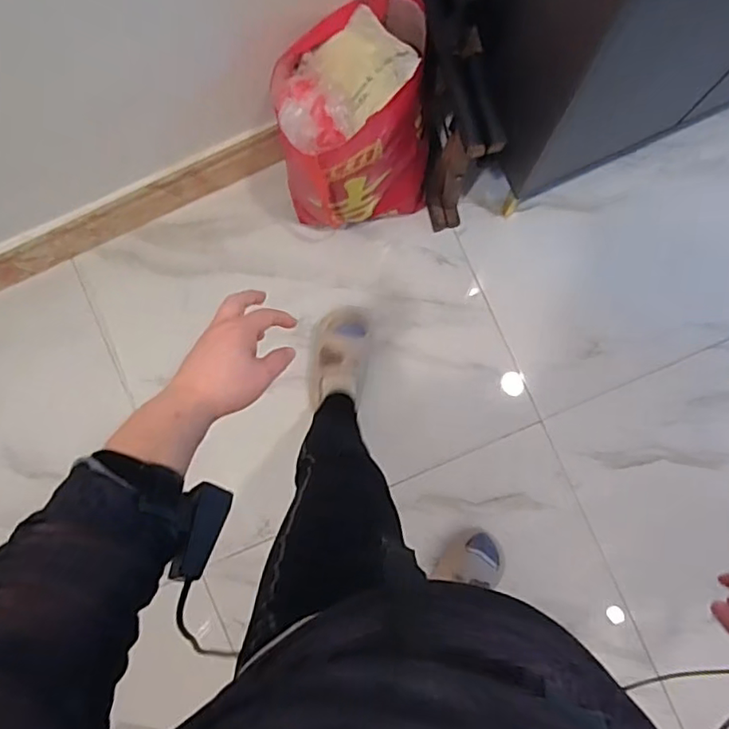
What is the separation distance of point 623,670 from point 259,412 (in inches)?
37.66

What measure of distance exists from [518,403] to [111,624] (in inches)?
43.37

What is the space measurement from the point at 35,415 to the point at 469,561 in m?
1.073

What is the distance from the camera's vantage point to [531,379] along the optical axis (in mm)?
1310

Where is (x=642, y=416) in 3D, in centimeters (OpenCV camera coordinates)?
(62.0, 11.6, 128.3)

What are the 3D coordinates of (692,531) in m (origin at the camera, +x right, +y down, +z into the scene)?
(0.726, 0.368, 1.266)

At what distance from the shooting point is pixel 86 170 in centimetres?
118.7

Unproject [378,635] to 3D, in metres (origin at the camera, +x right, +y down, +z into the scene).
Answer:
(0.007, 0.147, 0.310)

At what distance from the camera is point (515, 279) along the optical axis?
1350 mm

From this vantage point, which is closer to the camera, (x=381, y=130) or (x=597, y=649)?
(x=381, y=130)

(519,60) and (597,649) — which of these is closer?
(519,60)

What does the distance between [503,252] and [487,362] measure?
25.7 cm

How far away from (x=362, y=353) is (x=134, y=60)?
0.716m

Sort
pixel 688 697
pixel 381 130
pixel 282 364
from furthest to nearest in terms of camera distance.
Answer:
pixel 688 697
pixel 381 130
pixel 282 364

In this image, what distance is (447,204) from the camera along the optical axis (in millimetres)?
1269

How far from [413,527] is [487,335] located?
45.7 centimetres

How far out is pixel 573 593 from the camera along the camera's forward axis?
1254mm

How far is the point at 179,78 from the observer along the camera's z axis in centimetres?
118.1

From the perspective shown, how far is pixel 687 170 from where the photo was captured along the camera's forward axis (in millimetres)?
1339

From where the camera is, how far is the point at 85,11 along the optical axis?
1.036 metres

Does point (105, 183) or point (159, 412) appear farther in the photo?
point (105, 183)

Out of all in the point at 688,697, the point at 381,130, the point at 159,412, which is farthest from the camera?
the point at 688,697

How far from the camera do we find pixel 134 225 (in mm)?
1324
